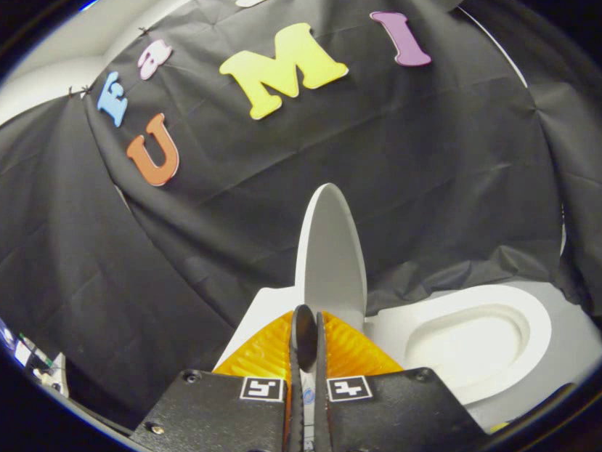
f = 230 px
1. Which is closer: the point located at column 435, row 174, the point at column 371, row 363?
point at column 371, row 363
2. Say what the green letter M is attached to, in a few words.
The M is yellow; it's on black fabric.
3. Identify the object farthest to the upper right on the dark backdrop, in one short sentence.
It is a purple letter I.
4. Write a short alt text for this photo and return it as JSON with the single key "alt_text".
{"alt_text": "Wrist-camera view of a gripper with orange fingers in front of white curved objects and a black fabric backdrop decorated with colourful letters."}
